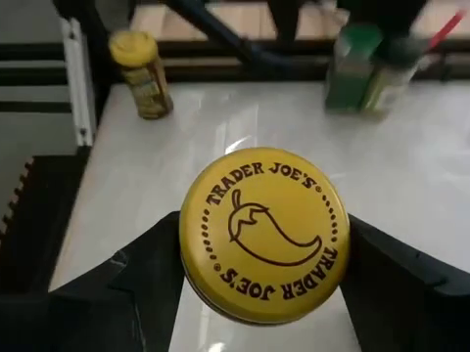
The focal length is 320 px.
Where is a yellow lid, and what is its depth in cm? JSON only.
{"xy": [265, 221], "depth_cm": 8.7}
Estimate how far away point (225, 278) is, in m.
0.08
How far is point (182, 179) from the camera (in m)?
0.38
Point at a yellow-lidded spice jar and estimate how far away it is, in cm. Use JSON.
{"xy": [132, 44], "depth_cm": 34.2}
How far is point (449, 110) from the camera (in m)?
0.41
